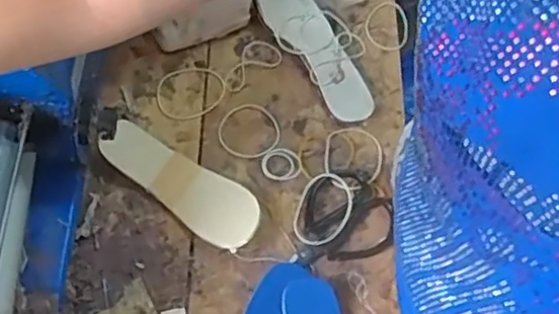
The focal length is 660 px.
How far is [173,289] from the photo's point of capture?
2.107 ft

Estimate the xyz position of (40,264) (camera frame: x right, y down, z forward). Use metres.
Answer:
(-0.223, 0.100, 0.582)

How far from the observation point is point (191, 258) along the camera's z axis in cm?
66.1

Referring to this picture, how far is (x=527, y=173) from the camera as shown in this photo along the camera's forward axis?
0.243m

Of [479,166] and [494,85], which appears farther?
[479,166]

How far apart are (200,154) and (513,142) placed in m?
0.510

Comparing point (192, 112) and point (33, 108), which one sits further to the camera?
point (192, 112)

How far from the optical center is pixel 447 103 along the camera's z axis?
0.886 ft

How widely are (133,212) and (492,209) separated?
46.1 centimetres

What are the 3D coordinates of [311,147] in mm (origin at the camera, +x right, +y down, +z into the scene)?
(32, -10, 746)

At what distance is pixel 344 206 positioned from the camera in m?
0.715

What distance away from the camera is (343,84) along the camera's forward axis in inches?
30.91

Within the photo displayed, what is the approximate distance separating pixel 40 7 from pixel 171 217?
37.5 centimetres

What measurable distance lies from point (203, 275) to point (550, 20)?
0.486 m

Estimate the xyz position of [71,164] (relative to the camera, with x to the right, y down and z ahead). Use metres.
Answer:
(-0.211, 0.008, 0.643)

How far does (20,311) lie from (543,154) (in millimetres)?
443

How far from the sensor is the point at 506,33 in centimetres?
23.7

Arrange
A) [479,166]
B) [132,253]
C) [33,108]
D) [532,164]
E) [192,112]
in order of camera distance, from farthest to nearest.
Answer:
[192,112] → [132,253] → [33,108] → [479,166] → [532,164]

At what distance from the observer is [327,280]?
0.666 metres

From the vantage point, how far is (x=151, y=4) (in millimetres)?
332

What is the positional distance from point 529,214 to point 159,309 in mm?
443

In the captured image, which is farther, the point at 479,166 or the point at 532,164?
the point at 479,166

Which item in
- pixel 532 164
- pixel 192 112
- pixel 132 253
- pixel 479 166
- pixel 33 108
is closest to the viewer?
pixel 532 164
